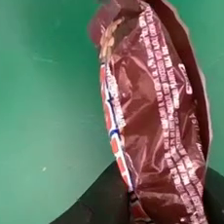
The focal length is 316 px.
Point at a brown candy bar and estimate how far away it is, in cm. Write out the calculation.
Position in the image: (153, 108)
Edge pixels: (107, 132), (209, 114)
Size in the image = √((209 − 107)² + (132 − 114)²) = 104 px
True size ≈ 2.9 cm
Depth = focal length × true size ÷ size in the image = 316 × 2.9 ÷ 104 = 8.8 cm
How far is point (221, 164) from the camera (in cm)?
11.3
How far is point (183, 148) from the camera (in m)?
0.083
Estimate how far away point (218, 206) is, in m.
0.070
